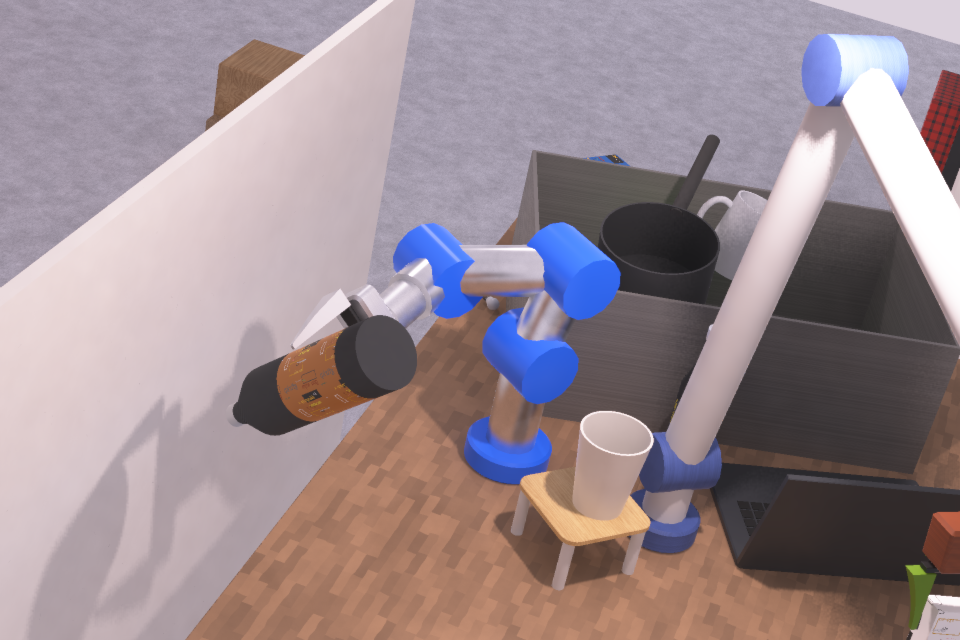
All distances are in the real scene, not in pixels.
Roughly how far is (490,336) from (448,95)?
10.902 ft

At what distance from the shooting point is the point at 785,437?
244.5 cm

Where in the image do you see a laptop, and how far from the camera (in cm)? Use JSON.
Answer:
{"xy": [828, 521], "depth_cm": 213.7}

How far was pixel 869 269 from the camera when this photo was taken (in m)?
2.75

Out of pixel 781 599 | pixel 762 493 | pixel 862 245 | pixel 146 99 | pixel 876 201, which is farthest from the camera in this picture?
pixel 876 201

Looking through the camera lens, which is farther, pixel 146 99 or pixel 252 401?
pixel 146 99

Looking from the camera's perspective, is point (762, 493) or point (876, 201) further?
point (876, 201)

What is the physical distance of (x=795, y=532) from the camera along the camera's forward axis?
84.80 inches

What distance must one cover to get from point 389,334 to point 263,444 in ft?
3.16

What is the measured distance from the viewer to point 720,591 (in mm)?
2169

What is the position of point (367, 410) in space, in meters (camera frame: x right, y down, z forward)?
(-0.156, 0.125, 2.364)

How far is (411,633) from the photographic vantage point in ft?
6.56

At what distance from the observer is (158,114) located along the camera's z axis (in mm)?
4986

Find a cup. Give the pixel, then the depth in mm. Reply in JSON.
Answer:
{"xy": [608, 462], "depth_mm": 2053}

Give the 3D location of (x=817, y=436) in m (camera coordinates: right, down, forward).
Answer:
(0.483, 0.167, 2.443)

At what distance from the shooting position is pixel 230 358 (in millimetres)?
2546

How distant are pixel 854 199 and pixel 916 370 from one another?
3.07m

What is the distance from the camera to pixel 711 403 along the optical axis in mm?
2087

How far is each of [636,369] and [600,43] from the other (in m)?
3.85
